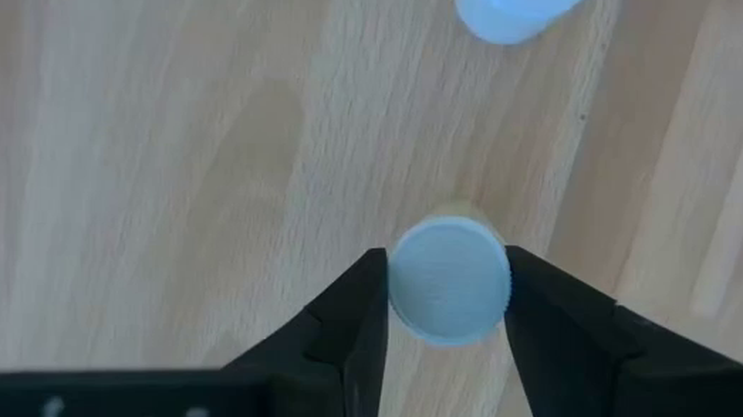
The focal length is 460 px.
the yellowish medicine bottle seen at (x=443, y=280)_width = 1 in
